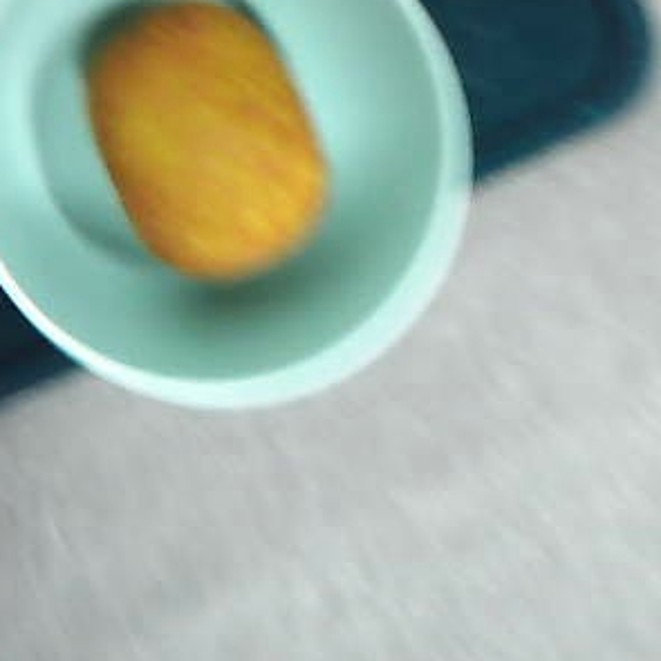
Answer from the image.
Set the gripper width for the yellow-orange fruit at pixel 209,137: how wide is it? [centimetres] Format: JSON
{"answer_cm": 5.3}
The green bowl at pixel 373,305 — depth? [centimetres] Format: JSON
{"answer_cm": 26.2}
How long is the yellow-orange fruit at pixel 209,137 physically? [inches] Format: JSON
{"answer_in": 3.0}
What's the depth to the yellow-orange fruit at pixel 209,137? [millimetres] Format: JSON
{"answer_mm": 256}
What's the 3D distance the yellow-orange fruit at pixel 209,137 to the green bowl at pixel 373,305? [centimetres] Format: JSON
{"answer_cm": 6.0}
